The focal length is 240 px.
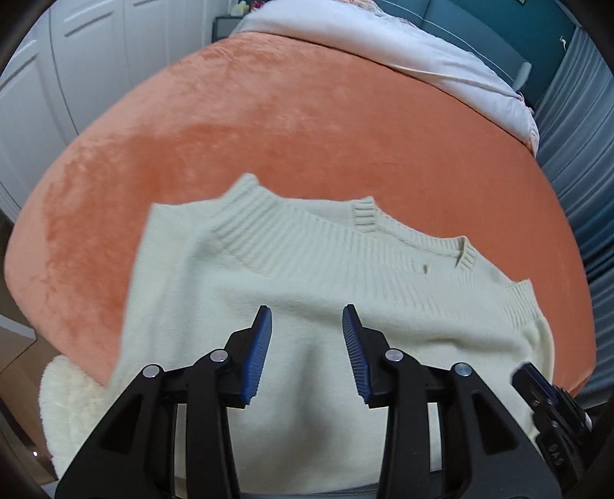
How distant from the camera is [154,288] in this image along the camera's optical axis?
156 mm

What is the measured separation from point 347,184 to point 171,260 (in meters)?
0.212

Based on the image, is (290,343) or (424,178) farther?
(424,178)

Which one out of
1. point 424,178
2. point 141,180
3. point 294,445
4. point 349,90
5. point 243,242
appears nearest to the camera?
point 294,445

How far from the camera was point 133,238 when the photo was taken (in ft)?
0.599

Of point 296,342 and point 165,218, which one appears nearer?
point 296,342

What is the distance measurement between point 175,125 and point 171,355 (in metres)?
0.301

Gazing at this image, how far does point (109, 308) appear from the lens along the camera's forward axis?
149mm

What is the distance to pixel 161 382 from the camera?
0.061 meters

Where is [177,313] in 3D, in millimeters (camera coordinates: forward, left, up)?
(146, 93, -45)

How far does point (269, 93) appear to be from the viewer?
351 millimetres

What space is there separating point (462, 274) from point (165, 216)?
329 mm

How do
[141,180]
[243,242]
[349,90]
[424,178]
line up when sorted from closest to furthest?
[243,242] < [141,180] < [424,178] < [349,90]

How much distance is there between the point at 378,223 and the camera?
0.788 ft

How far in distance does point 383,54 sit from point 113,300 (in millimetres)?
1033

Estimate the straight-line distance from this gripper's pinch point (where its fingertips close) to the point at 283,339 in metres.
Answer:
0.044

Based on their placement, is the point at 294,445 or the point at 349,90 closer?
the point at 294,445

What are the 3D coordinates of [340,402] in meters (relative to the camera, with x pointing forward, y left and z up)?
(0.144, -0.024, -0.110)

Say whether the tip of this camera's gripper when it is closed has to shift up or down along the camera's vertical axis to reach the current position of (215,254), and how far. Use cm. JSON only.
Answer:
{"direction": "up", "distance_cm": 3.2}

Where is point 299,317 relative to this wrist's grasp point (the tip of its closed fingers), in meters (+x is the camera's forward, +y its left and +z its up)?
(0.038, 0.006, -0.015)

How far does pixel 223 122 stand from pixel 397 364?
0.344 meters

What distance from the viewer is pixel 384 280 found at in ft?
0.661

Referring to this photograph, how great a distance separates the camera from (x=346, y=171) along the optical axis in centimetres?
28.9

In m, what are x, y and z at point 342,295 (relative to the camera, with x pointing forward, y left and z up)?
(0.178, -0.027, -0.035)

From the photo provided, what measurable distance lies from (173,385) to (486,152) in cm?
80.1

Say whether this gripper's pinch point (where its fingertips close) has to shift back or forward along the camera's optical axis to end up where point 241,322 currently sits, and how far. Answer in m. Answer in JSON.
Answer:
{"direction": "forward", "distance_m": 0.028}

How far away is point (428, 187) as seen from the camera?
319 mm
